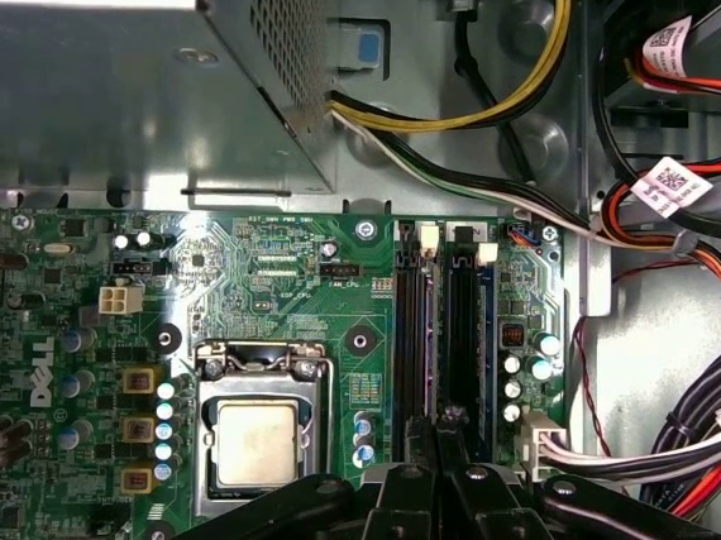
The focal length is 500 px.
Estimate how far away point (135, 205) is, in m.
0.200
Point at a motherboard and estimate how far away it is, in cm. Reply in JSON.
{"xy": [200, 359], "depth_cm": 19.0}
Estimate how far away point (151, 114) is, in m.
0.098
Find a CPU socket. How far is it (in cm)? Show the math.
Pixel: (266, 420)
Opposite edges: (197, 428), (332, 428)
Apparent size = 332 - 197 = 135 px
Physical size ~ 5.0 cm
Distance from the camera = focal length * physical size / apparent size = 500 * 5.0 / 135 = 18.5 cm
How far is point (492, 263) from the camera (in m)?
0.180
